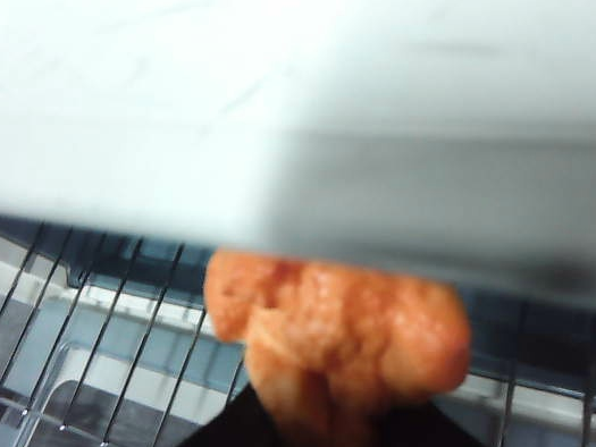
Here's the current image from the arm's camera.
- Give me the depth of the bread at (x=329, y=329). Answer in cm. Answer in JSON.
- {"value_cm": 7.6}
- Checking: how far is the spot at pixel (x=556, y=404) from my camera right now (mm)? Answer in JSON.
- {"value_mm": 200}
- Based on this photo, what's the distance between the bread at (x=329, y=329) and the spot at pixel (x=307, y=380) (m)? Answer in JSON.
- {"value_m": 0.009}
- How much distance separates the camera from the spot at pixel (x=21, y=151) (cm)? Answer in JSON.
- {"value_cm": 7.6}
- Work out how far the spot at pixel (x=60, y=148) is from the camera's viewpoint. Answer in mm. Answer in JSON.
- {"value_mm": 72}
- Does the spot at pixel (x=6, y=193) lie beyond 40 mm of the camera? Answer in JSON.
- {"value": true}
